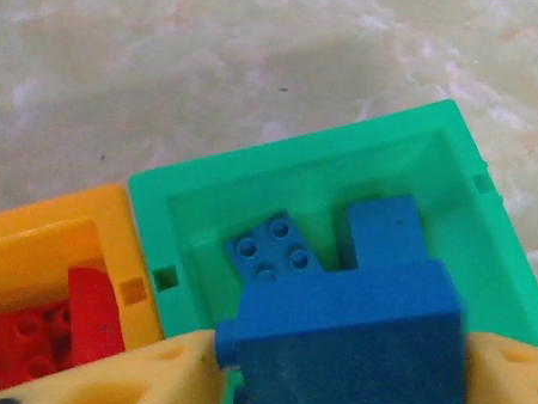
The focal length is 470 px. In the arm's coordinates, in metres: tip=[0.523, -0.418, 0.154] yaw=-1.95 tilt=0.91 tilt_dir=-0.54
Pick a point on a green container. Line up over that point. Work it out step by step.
Green container: pixel (311, 150)
Where the gripper would land: (341, 325)
Offset right in the picture: about -0.002 m
Offset up in the picture: about 0.062 m
Picture right, in the arm's axes = (cos(yaw), sin(yaw)) = (cos(-1.95), sin(-1.95)) = (-0.370, -0.929)
Picture up, in the arm's axes = (-sin(yaw), cos(yaw)) = (0.929, -0.370)
Move = offset right * picture right + offset up * picture up = -0.002 * (-0.370, -0.929) + 0.062 * (0.929, -0.370) = (0.058, -0.021) m
Target = tip + move = (0.523, -0.418) + (0.058, -0.021) = (0.581, -0.439) m
Distance to move = sqrt(0.058^2 + (-0.021)^2) = 0.062 m
Lined up to begin with (within 0.02 m)? 0.062 >= 0.02, so no
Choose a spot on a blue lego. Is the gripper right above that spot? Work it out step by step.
Blue lego: pixel (355, 335)
Where the gripper would land: (341, 325)
Offset right in the picture: about -0.002 m
Offset up in the picture: about -0.003 m
Picture right, in the arm's axes = (cos(yaw), sin(yaw)) = (cos(-1.95), sin(-1.95)) = (-0.370, -0.929)
Picture up, in the arm's axes = (-sin(yaw), cos(yaw)) = (0.929, -0.370)
Move = offset right * picture right + offset up * picture up = -0.002 * (-0.370, -0.929) + (-0.003) * (0.929, -0.370) = (-0.002, 0.003) m
Target = tip + move = (0.523, -0.418) + (-0.002, 0.003) = (0.521, -0.415) m
Distance to move = sqrt((-0.002)^2 + 0.003^2) = 0.004 m
Lined up (within 0.02 m)? 0.004 < 0.02, so yes
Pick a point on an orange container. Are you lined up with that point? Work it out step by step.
Orange container: pixel (37, 232)
Where the gripper would land: (341, 325)
Offset right in the picture: about -0.082 m
Offset up in the picture: about 0.028 m
Picture right, in the arm's axes = (cos(yaw), sin(yaw)) = (cos(-1.95), sin(-1.95)) = (-0.370, -0.929)
Picture up, in the arm's axes = (-sin(yaw), cos(yaw)) = (0.929, -0.370)
Move = offset right * picture right + offset up * picture up = -0.082 * (-0.370, -0.929) + 0.028 * (0.929, -0.370) = (0.056, 0.066) m
Target = tip + move = (0.523, -0.418) + (0.056, 0.066) = (0.579, -0.352) m
Distance to move = sqrt(0.056^2 + 0.066^2) = 0.087 m
Lined up (within 0.02 m)? 0.087 >= 0.02, so no
